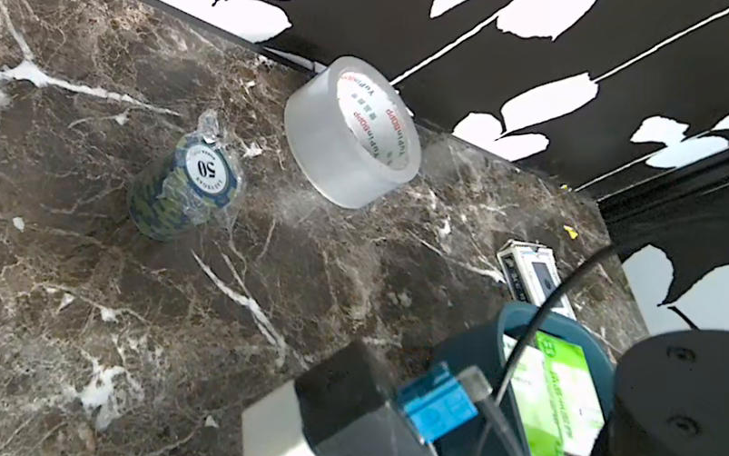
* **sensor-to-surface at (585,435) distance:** 0.476 meters
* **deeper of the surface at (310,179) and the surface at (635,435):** The surface at (310,179)
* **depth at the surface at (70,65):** 0.317 meters
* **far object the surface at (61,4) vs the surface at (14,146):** The surface at (61,4)
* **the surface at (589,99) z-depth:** 0.716 meters
